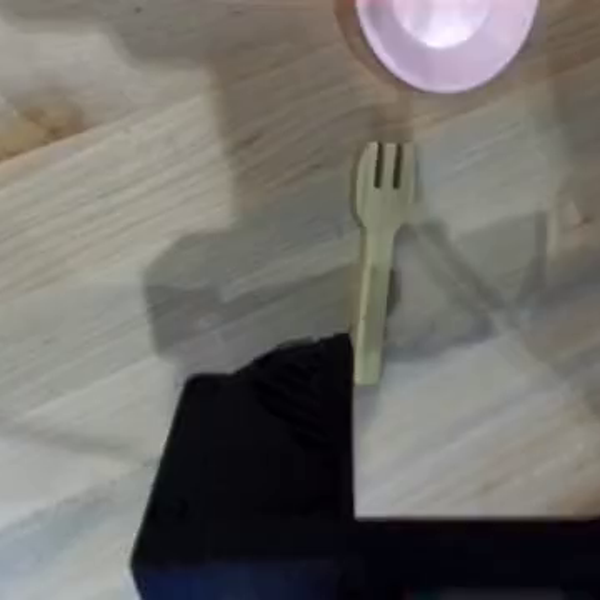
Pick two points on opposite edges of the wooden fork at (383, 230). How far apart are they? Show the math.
Actual size ≈ 9.5 cm
Edge pixels: (383, 142), (383, 345)
Size in pixels = 345 - 142 = 203 px
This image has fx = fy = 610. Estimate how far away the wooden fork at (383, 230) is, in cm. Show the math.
Depth = focal length * actual size / size in pixels = 610 * 9.5 / 203 = 28.5 cm
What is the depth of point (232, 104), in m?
0.235
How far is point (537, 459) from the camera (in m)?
0.354
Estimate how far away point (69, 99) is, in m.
0.217
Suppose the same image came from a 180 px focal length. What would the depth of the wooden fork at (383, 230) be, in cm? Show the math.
Depth = focal length * actual size / size in pixels = 180 * 9.5 / 203 = 8.4 cm
